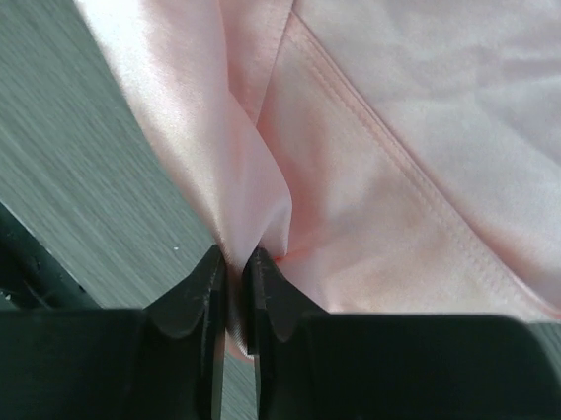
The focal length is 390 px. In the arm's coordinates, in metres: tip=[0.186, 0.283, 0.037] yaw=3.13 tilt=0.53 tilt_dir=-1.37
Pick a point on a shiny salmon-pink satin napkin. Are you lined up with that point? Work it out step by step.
Shiny salmon-pink satin napkin: pixel (356, 124)
Spot straight below the gripper: (239, 255)
Error right in the picture ≈ 0.041 m
Error up in the picture ≈ 0.048 m
Picture right, in the arm's axes = (cos(yaw), sin(yaw)) = (cos(3.13), sin(3.13)) = (-1.000, 0.012)
Picture up, in the arm's axes = (-sin(yaw), cos(yaw)) = (-0.012, -1.000)
Move = error right * picture right + error up * picture up = 0.041 * (-1.000, 0.012) + 0.048 * (-0.012, -1.000) = (-0.042, -0.048) m
New position = tip + move = (0.186, 0.283) + (-0.042, -0.048) = (0.144, 0.235) m
Distance to move = sqrt((-0.042)^2 + (-0.048)^2) = 0.064 m
Lined up (within 0.02 m)? 0.064 >= 0.02, so no
